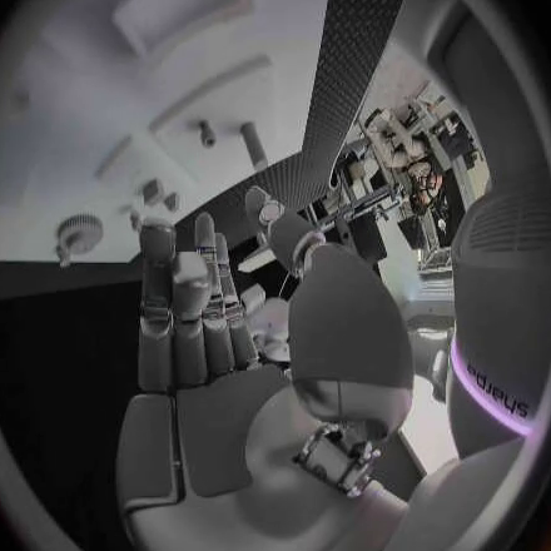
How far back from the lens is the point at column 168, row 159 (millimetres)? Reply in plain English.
133 mm or so.
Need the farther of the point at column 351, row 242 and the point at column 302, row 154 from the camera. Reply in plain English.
It's the point at column 351, row 242.
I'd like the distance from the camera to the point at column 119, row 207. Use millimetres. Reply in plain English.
About 139 mm from the camera.
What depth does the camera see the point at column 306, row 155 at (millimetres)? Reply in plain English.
279 mm or so.
